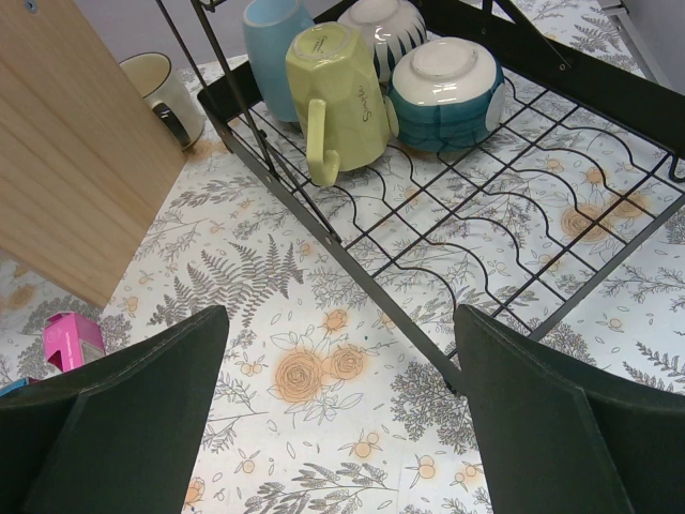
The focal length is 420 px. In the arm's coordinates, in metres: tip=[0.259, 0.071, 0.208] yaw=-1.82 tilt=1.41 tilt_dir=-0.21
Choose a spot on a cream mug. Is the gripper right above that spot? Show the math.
Cream mug: at (151, 72)
Going straight down, the gripper lands at: (394, 419)
Error right in the picture ≈ -0.240 m
Error up in the picture ≈ 0.356 m
Picture right, in the arm's axes = (cos(yaw), sin(yaw)) = (cos(-1.82), sin(-1.82)) = (-0.247, -0.969)
Picture up, in the arm's axes = (-sin(yaw), cos(yaw)) = (0.969, -0.247)
Move = error right × picture right + error up × picture up = -0.240 × (-0.247, -0.969) + 0.356 × (0.969, -0.247) = (0.404, 0.145) m
New position = tip + move = (0.259, 0.071) + (0.404, 0.145) = (0.663, 0.216) m
Length of the move = √(0.404² + 0.145²) = 0.429 m
Lined up (within 0.02 m)? 0.429 ≥ 0.02, so no
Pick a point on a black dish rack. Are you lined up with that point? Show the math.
Black dish rack: at (607, 102)
Going straight down, the gripper lands at: (394, 419)
Error right in the picture ≈ 0.210 m
Error up in the picture ≈ 0.257 m
Picture right, in the arm's axes = (cos(yaw), sin(yaw)) = (cos(-1.82), sin(-1.82)) = (-0.247, -0.969)
Picture up, in the arm's axes = (-sin(yaw), cos(yaw)) = (0.969, -0.247)
Move = error right × picture right + error up × picture up = 0.210 × (-0.247, -0.969) + 0.257 × (0.969, -0.247) = (0.197, -0.267) m
New position = tip + move = (0.259, 0.071) + (0.197, -0.267) = (0.456, -0.196) m
Length of the move = √(0.197² + (-0.267)²) = 0.332 m
Lined up (within 0.02 m)? 0.332 ≥ 0.02, so no
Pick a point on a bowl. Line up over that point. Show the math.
Bowl: at (445, 91)
Going straight down, the gripper lands at: (394, 419)
Error right in the picture ≈ 0.067 m
Error up in the picture ≈ 0.252 m
Picture right, in the arm's axes = (cos(yaw), sin(yaw)) = (cos(-1.82), sin(-1.82)) = (-0.247, -0.969)
Picture up, in the arm's axes = (-sin(yaw), cos(yaw)) = (0.969, -0.247)
Move = error right × picture right + error up × picture up = 0.067 × (-0.247, -0.969) + 0.252 × (0.969, -0.247) = (0.228, -0.127) m
New position = tip + move = (0.259, 0.071) + (0.228, -0.127) = (0.487, -0.056) m
Length of the move = √(0.228² + (-0.127)²) = 0.261 m
Lined up to begin with (within 0.02 m)? 0.261 ≥ 0.02, so no
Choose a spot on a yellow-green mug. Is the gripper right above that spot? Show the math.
Yellow-green mug: at (329, 61)
Going straight down, the gripper lands at: (394, 419)
Error right in the picture ≈ -0.023 m
Error up in the picture ≈ 0.242 m
Picture right, in the arm's axes = (cos(yaw), sin(yaw)) = (cos(-1.82), sin(-1.82)) = (-0.247, -0.969)
Picture up, in the arm's axes = (-sin(yaw), cos(yaw)) = (0.969, -0.247)
Move = error right × picture right + error up × picture up = -0.023 × (-0.247, -0.969) + 0.242 × (0.969, -0.247) = (0.240, -0.037) m
New position = tip + move = (0.259, 0.071) + (0.240, -0.037) = (0.499, 0.034) m
Length of the move = √(0.240² + (-0.037)²) = 0.243 m
Lined up (within 0.02 m)? 0.243 ≥ 0.02, so no
